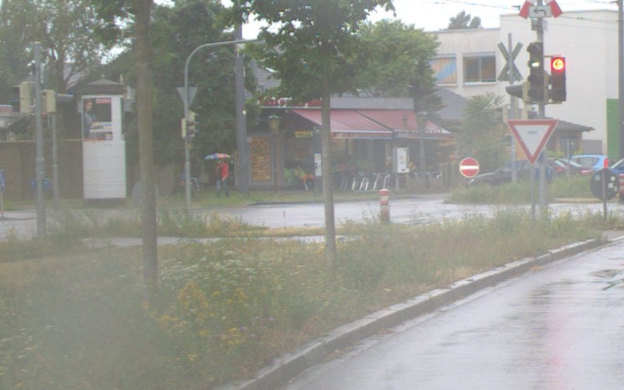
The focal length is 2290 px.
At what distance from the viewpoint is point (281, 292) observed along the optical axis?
1783 centimetres

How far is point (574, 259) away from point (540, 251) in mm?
4523

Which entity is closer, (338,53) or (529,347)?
(338,53)

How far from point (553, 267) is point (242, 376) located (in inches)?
687

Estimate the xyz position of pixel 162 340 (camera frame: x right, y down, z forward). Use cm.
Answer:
(-96, 92, 1474)

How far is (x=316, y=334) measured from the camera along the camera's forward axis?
1779cm

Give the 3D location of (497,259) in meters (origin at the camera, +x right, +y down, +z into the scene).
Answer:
(2.34, 0.81, 28.93)

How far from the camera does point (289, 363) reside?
15317 mm

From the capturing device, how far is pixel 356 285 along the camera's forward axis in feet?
67.4

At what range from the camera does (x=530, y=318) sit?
37.0 m

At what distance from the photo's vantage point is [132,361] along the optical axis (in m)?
13.5

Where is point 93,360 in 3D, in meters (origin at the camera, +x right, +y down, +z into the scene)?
(-1.16, 0.88, 12.26)

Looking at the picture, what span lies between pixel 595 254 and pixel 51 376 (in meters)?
24.0

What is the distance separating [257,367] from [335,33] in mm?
10393

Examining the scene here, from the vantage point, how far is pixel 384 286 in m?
22.2

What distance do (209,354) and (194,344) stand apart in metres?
0.30

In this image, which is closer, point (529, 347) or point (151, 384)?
point (151, 384)

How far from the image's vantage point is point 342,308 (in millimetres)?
19223

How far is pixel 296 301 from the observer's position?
1861cm

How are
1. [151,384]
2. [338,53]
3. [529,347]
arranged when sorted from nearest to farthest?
[151,384] < [338,53] < [529,347]

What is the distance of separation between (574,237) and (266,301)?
18503mm

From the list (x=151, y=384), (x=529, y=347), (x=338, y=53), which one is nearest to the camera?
(x=151, y=384)
